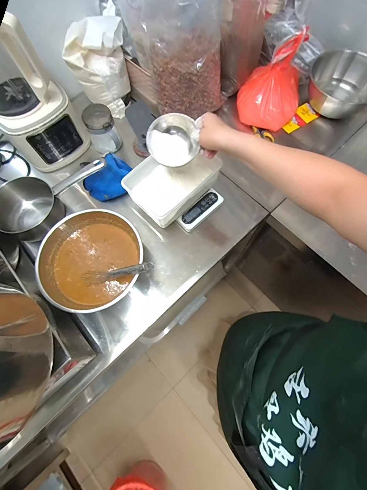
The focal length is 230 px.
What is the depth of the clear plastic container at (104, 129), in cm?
66.2
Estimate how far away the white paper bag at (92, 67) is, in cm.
69.4
